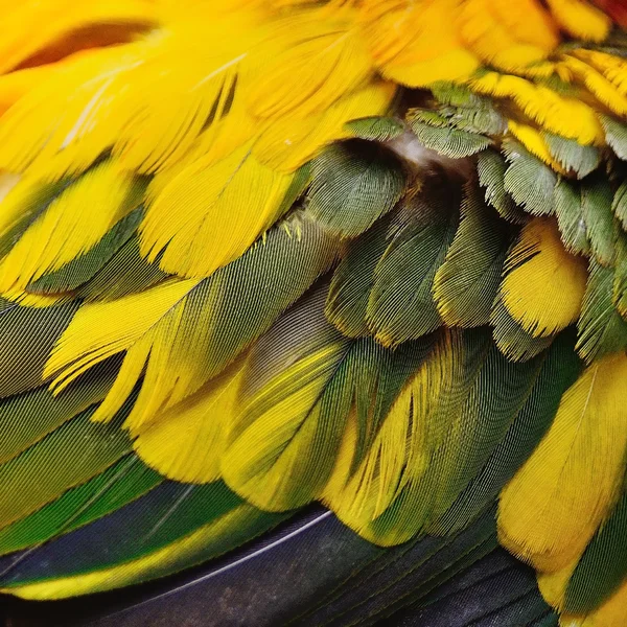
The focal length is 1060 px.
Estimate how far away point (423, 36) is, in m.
0.145
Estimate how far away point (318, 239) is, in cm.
13.6
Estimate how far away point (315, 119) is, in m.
0.141
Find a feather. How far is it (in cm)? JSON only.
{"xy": [471, 264], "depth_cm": 13.7}
